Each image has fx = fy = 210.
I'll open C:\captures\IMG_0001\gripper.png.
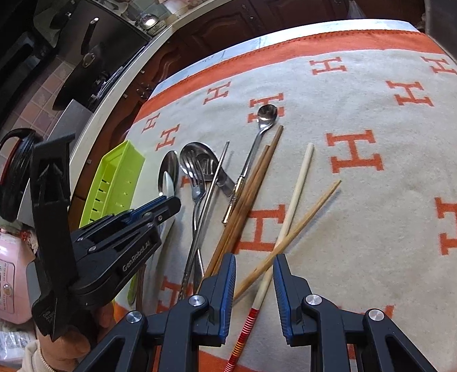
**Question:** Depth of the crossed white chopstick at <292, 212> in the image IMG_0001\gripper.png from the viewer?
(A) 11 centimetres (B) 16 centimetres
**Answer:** (B) 16 centimetres

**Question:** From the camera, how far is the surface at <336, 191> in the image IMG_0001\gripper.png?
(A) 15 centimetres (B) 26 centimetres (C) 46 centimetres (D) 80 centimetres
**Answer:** (A) 15 centimetres

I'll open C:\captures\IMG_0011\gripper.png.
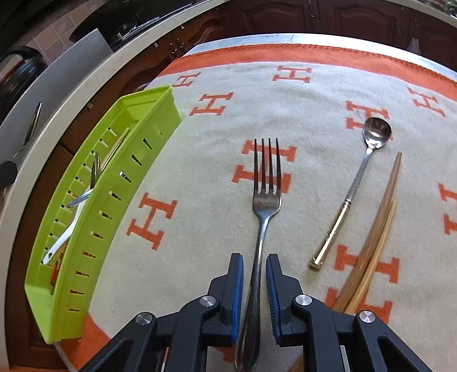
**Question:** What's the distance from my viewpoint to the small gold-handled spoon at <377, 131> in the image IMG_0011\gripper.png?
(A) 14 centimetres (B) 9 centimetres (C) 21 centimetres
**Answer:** (A) 14 centimetres

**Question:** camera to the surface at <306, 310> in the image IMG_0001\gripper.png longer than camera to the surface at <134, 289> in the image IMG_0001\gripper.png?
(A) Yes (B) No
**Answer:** (B) No

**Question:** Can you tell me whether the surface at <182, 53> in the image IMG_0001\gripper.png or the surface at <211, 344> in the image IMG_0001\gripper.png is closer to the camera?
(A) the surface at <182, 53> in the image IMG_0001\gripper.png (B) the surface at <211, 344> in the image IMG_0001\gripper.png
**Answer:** (B) the surface at <211, 344> in the image IMG_0001\gripper.png

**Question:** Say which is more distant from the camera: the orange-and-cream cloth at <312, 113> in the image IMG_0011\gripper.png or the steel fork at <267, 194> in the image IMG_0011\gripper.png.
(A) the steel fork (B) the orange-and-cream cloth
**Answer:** (B) the orange-and-cream cloth

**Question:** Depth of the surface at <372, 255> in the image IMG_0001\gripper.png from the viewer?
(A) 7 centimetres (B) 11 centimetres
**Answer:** (B) 11 centimetres

